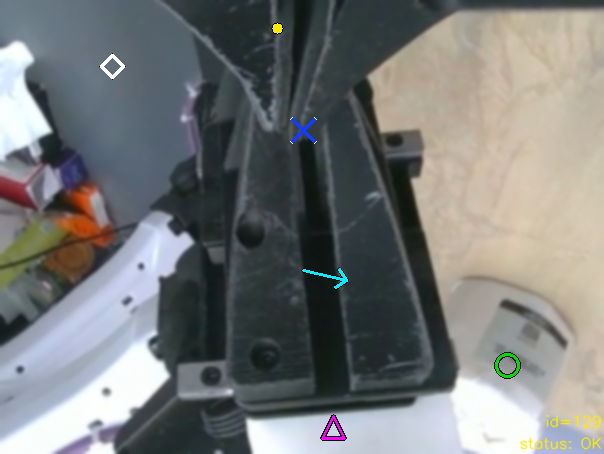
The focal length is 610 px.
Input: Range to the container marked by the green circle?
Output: 48.1 centimeters.
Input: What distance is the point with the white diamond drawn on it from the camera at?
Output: 64.5 centimeters.
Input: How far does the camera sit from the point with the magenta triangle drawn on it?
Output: 17.2 centimeters.
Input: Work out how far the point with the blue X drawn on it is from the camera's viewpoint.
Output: 14.1 centimeters.
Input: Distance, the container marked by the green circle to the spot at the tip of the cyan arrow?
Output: 36.1 centimeters.
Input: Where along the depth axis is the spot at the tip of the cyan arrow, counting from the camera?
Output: 16.3 centimeters.
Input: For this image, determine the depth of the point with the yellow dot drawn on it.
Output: 8.4 centimeters.
